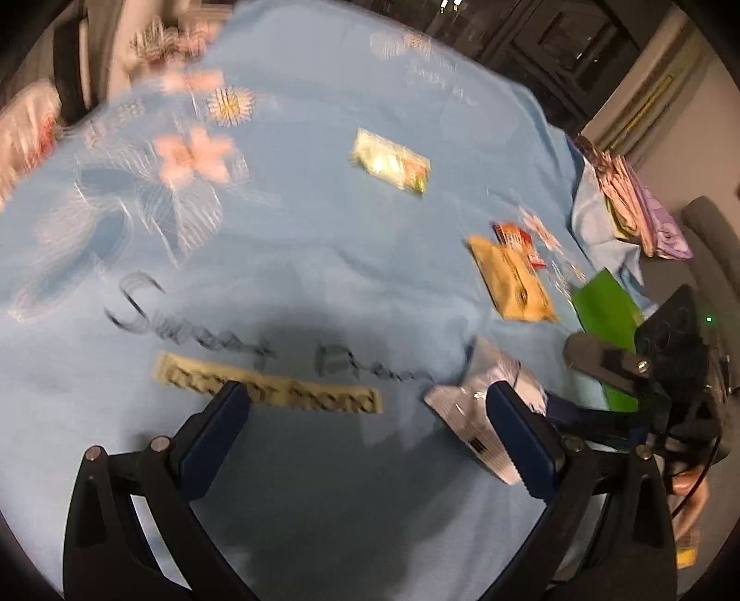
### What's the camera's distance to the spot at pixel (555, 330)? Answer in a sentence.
The camera sees the spot at pixel (555, 330) at a depth of 25.1 cm.

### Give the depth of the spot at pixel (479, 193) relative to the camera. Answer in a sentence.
The picture puts the spot at pixel (479, 193) at a depth of 37.8 cm.

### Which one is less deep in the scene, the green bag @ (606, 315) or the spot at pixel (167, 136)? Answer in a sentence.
Of the green bag @ (606, 315) and the spot at pixel (167, 136), the shallower in depth is the spot at pixel (167, 136).

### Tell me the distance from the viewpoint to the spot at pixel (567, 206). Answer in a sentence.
The spot at pixel (567, 206) lies at roughly 58.2 cm from the camera.

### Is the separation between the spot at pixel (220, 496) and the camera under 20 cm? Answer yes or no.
yes

